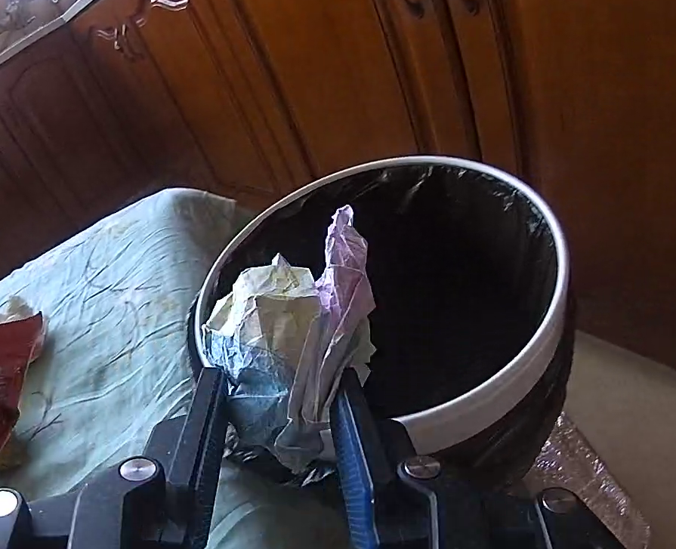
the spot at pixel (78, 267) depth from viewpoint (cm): 41.6
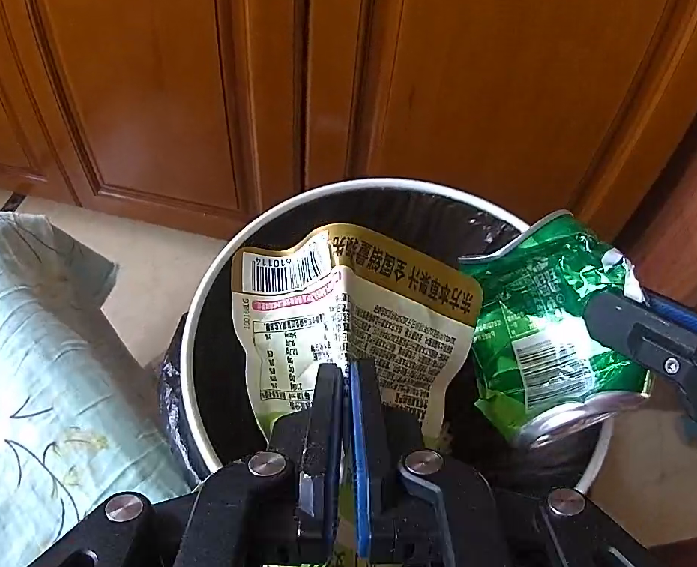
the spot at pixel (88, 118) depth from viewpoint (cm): 59.3
